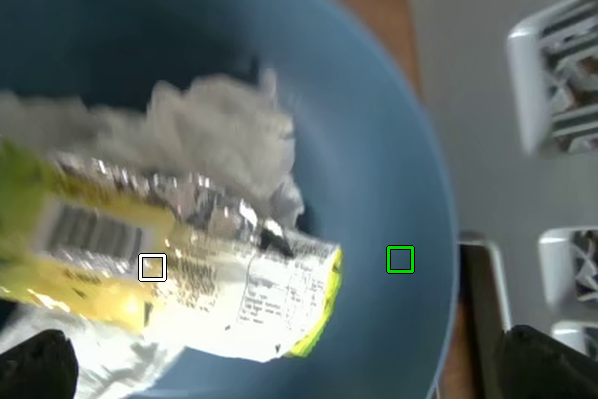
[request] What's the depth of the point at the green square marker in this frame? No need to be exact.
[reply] The point at the green square marker sits about 8 inches away.
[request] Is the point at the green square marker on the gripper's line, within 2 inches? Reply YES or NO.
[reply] NO.
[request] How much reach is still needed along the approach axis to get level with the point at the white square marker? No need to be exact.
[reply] Approx. 2 inches.
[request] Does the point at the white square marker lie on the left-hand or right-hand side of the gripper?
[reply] Left.
